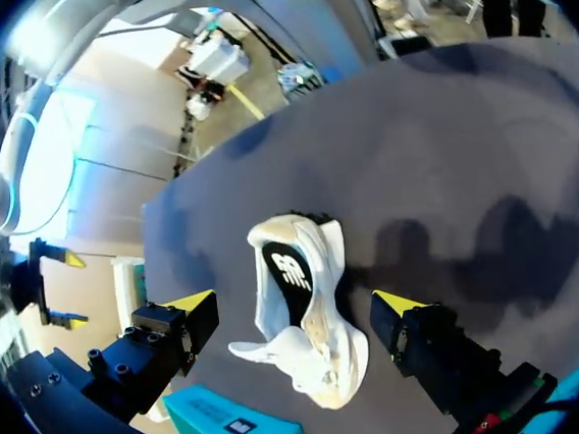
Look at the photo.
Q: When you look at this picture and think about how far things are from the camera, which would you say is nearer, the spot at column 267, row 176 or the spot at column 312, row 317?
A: spot at column 312, row 317
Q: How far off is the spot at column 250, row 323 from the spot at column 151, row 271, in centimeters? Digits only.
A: 53.1
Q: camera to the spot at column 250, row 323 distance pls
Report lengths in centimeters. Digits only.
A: 37.0
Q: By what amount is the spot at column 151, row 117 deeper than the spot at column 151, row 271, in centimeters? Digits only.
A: 116.8
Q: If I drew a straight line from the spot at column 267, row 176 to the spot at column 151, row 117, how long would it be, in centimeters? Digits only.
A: 231.1
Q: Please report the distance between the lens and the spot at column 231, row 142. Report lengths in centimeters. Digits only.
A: 46.6
